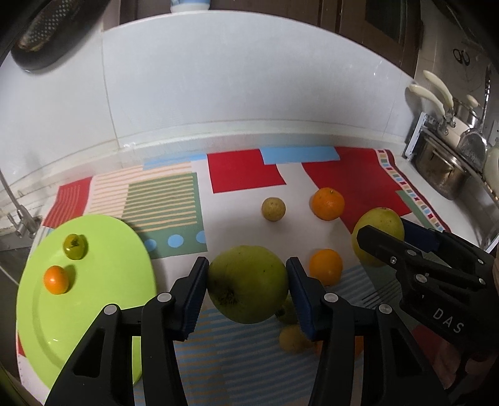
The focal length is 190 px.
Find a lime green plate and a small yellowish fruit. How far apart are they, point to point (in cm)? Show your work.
Lime green plate: at (94, 300), depth ≈ 12.8 cm
Small yellowish fruit: at (273, 209), depth ≈ 21.1 cm
Offset across the image ≈ 20.1 cm
Depth offset = 21.1 - 12.8 = 8.3 cm
Straight-line distance = √(offset across the image² + depth offset²) = √(20.1² + 8.3²) = 21.7 cm
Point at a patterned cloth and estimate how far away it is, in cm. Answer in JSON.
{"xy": [237, 215], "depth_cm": 22.7}
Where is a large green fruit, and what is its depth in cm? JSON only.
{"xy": [248, 283], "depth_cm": 9.3}
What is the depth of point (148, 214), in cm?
21.7
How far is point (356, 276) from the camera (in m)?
0.17
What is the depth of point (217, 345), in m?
0.12
